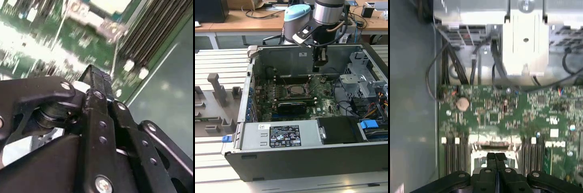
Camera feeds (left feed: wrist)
- Where along the depth axis is the point at (147, 123), counting from the camera?
(a) 28.9 in (b) 16.2 in (c) 5.0 in (d) 9.0 in
- c
- What is the depth value of the point at (108, 93)?
(a) 12.2 in (b) 5.7 in (c) 2.6 in
- b
- Looking at this photo, is the point at (1, 98) farther from the camera than the point at (132, 66)?
(a) No (b) Yes
- a
- How far does the camera sit from the point at (101, 134)?
(a) 3.5 in (b) 12.1 in (c) 1.9 in (d) 6.5 in
- a
- If I drew a straight line from the point at (161, 166) to the point at (11, 95), how long would it be?
(a) 2.7 in (b) 4.7 in
- a
- Distance from the point at (1, 98) to the point at (101, 134)?
(a) 0.8 in (b) 1.7 in
- b
- Please tell me the depth of the point at (161, 166) as seen from the camera.
(a) 2.5 in (b) 1.7 in (c) 3.5 in (d) 5.1 in
- c
- If I'm looking through this camera, how far away is the point at (11, 95)?
(a) 2.3 in (b) 3.4 in (c) 4.9 in (d) 7.1 in
- b
